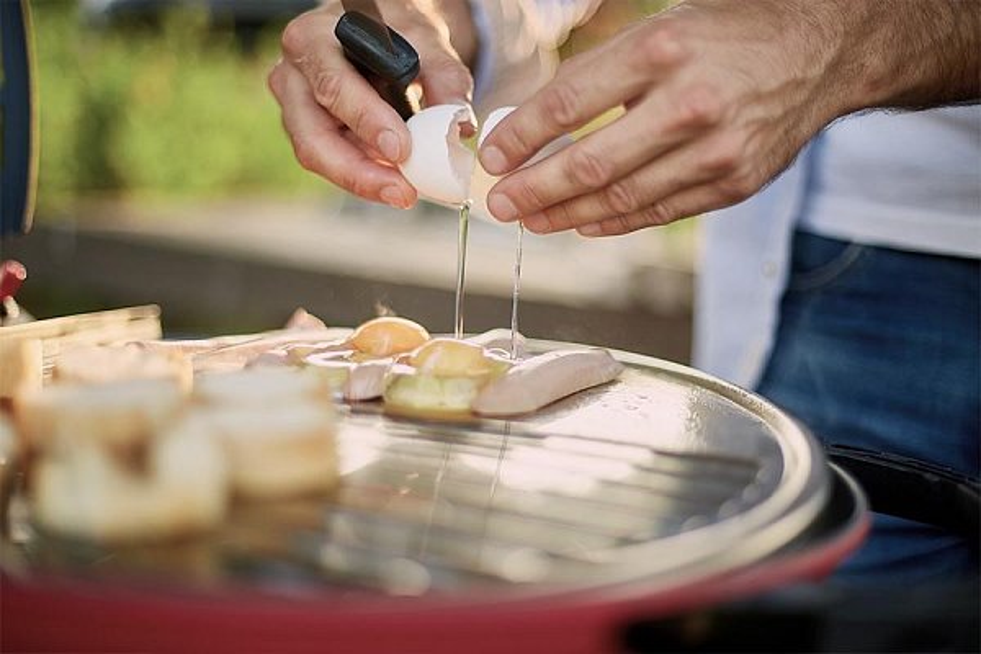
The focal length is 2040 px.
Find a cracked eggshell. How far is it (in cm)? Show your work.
Position in the image: (489, 179)
Edges: (471, 198), (566, 134)
Size in pixels = √((566 - 471)² + (198 - 134)²) = 115 px
Actual size ≈ 5.0 cm
Distance = focal length · actual size / size in pixels = 2040 · 5.0 / 115 = 88.7 cm
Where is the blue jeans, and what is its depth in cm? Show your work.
Position in the image: (885, 376)
Edges: (855, 246), (934, 579)
Size in pixels = √((934 - 855)² + (579 - 246)²) = 342 px
Actual size ≈ 18.9 cm
Distance = focal length · actual size / size in pixels = 2040 · 18.9 / 342 = 112.7 cm
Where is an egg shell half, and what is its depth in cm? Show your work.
Position in the image: (440, 154)
Edges: (440, 105), (440, 203)
Size in pixels = 203 - 105 = 98 px
Actual size ≈ 4.3 cm
Distance = focal length · actual size / size in pixels = 2040 · 4.3 / 98 = 89.5 cm
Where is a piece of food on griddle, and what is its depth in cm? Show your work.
Position in the image: (120, 461)
Edges: (18, 429), (226, 496)
Size in pixels = √((226 - 18)² + (496 - 429)²) = 219 px
Actual size ≈ 7.4 cm
Distance = focal length · actual size / size in pixels = 2040 · 7.4 / 219 = 68.9 cm
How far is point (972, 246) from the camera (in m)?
1.091
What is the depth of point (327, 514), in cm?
71.3
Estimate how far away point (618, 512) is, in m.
0.720
